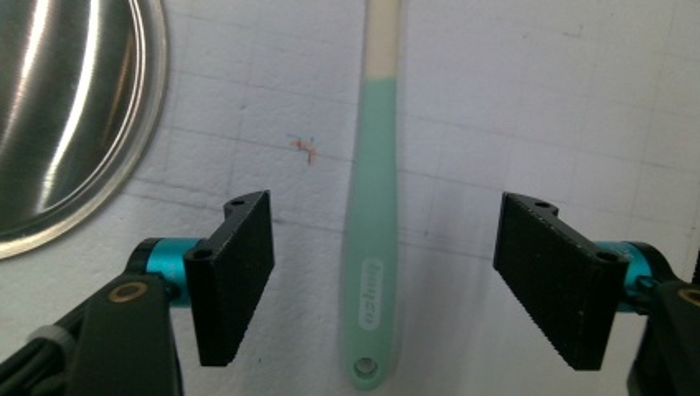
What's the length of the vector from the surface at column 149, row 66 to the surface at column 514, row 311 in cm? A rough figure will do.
16 cm

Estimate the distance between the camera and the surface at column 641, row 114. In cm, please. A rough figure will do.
13 cm

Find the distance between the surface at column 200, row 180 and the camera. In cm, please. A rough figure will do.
13 cm

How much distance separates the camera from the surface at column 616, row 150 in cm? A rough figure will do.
13 cm

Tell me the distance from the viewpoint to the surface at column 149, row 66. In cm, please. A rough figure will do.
12 cm

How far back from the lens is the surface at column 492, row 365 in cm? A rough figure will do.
13 cm

